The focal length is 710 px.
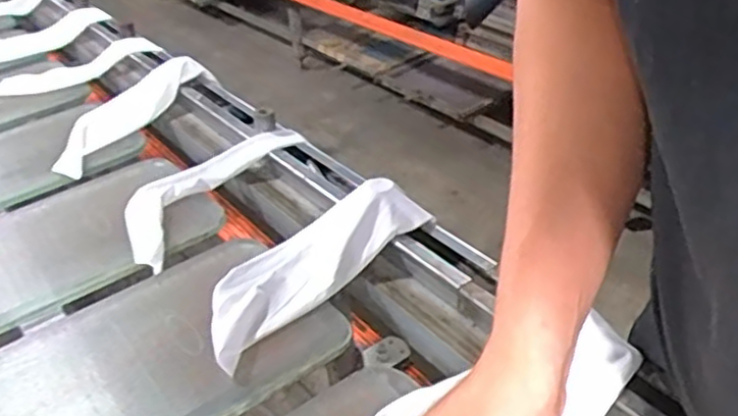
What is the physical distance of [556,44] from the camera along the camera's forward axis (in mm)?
403

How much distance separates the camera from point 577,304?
396 millimetres

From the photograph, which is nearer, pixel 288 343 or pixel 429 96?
pixel 288 343

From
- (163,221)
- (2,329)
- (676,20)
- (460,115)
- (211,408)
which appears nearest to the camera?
(676,20)

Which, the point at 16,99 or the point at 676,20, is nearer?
the point at 676,20

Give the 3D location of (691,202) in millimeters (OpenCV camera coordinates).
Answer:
(130, -2, 287)

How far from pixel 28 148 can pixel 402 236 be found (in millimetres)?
547

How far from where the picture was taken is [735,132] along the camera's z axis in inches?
9.41

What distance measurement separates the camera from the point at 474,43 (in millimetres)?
2764

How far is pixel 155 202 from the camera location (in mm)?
779

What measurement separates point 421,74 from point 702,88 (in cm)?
245.8

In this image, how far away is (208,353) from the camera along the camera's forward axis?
1.942 ft

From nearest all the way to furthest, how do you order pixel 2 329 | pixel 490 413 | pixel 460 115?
1. pixel 490 413
2. pixel 2 329
3. pixel 460 115

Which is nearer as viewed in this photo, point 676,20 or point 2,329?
point 676,20

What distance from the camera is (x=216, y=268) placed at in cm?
68.2

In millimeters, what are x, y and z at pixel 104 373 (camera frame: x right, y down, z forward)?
(-214, 134, 573)

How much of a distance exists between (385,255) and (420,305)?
6.4 cm

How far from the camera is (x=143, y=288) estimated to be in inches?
26.27

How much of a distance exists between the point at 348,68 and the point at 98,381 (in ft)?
7.98

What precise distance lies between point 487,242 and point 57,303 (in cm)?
153.6

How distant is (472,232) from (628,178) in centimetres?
175.9

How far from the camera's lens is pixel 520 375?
0.38m

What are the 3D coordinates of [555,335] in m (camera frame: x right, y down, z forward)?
(0.102, 0.070, 0.388)
